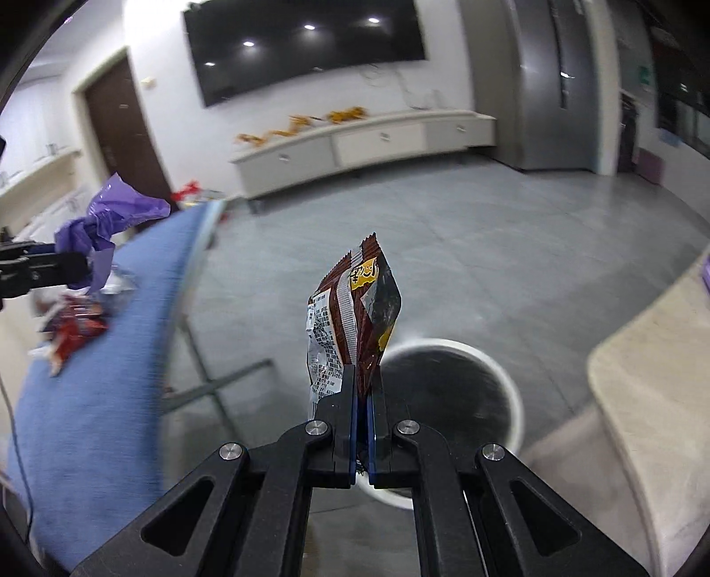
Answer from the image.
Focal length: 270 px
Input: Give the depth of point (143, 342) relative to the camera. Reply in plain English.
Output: It's 20.0 centimeters away.
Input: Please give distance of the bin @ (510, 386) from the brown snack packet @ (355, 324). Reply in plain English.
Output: Straight line: 30.1 centimeters.
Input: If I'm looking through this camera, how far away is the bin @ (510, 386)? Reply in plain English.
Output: I'd estimate 31.4 centimeters.
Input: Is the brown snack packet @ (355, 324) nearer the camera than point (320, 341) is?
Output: Yep.
